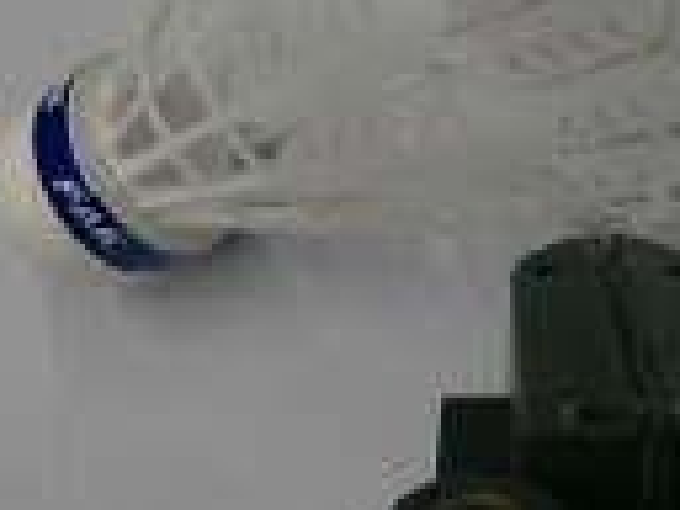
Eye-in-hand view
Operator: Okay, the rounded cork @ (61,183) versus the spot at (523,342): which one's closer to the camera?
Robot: the spot at (523,342)
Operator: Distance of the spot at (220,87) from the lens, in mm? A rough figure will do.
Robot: 105 mm
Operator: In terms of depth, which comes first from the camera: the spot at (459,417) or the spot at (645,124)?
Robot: the spot at (459,417)
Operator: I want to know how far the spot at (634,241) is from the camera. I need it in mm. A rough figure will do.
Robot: 105 mm
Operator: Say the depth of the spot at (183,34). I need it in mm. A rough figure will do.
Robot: 108 mm
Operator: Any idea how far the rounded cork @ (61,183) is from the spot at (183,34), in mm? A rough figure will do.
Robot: 33 mm
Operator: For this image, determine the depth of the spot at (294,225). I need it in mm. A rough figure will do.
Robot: 114 mm
